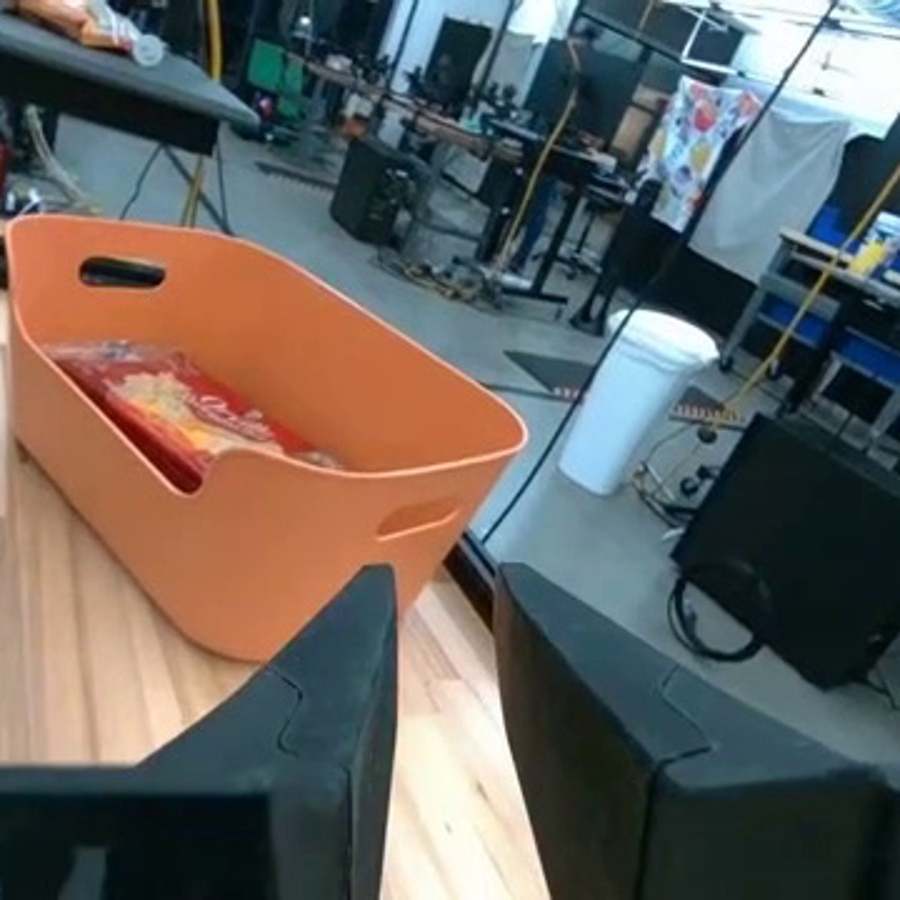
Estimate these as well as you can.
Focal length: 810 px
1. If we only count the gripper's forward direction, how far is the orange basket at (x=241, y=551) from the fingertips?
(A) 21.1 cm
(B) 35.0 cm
A
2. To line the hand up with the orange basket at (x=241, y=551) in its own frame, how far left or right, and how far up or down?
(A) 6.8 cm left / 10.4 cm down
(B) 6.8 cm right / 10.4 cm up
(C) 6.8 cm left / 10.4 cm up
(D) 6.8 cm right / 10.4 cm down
A
